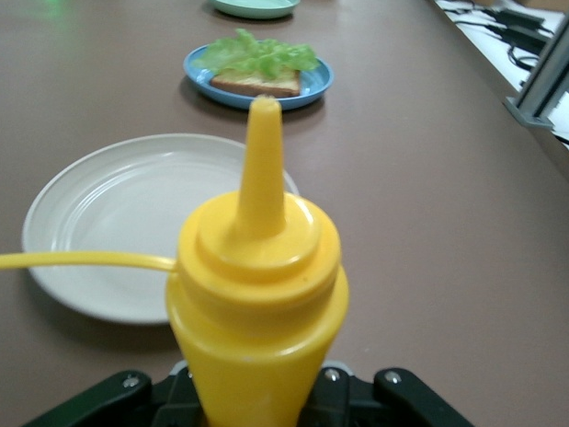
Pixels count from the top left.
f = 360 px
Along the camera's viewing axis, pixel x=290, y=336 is 8 centimetres out.
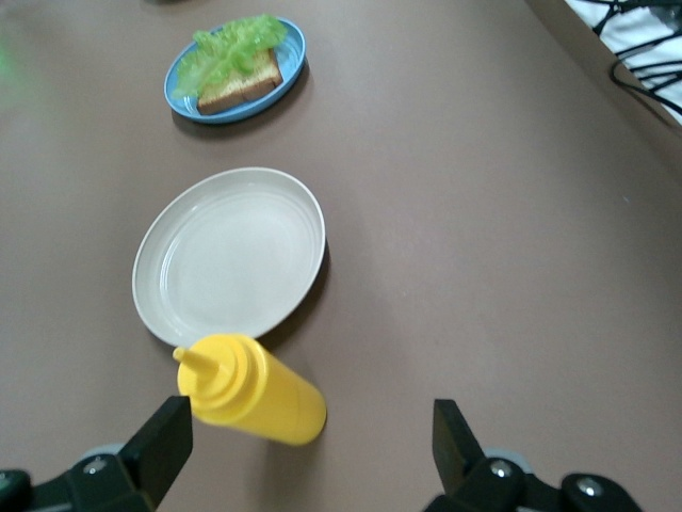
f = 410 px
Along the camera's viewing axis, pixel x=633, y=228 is 34 centimetres out.
